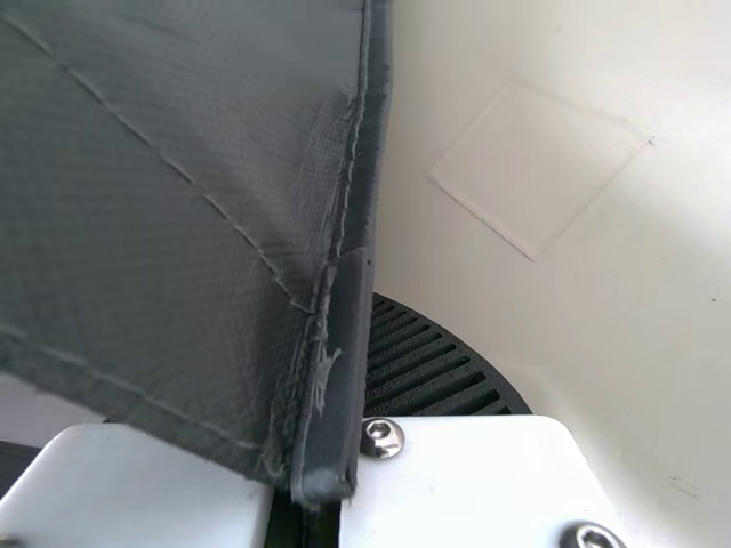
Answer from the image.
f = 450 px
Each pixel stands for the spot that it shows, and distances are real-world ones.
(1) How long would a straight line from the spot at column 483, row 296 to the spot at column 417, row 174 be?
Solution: roughly 6.5 cm
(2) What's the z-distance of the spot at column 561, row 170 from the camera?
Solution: roughly 15.5 cm
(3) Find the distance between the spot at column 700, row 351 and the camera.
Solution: roughly 11.6 cm
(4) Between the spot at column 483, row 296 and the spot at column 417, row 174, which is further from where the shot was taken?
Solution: the spot at column 417, row 174
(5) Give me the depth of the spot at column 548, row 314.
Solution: roughly 14.2 cm
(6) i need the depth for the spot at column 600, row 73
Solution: roughly 15.8 cm
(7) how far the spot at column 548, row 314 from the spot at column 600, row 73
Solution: roughly 9.0 cm
